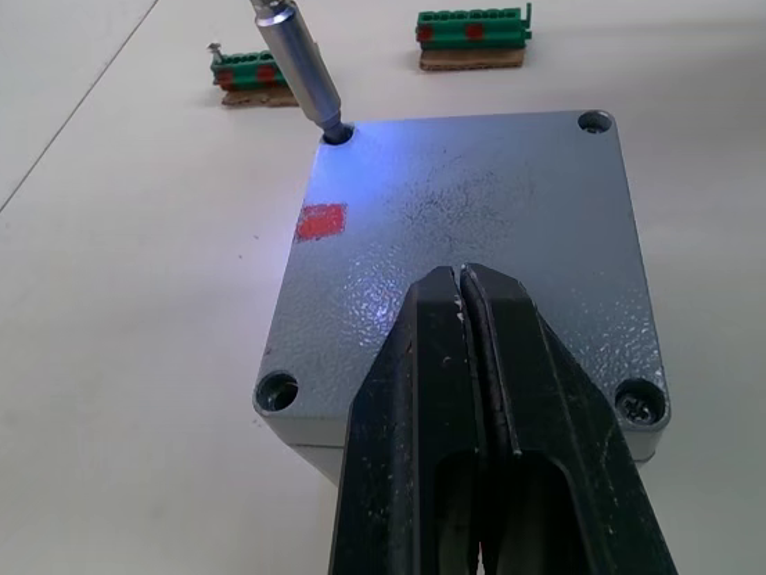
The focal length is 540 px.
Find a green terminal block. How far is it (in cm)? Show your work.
Pixel: (479, 28)
Opposite edges: (417, 28), (529, 25)
Span in pixels = sqrt((529 - 417)^2 + (28 - 25)^2) = 112 px
Real span ≈ 4.4 cm
Distance from the camera = focal length * real span / span in pixels = 540 * 4.4 / 112 = 21.2 cm
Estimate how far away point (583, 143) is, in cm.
12.8
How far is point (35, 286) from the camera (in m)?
0.184
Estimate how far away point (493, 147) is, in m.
0.131
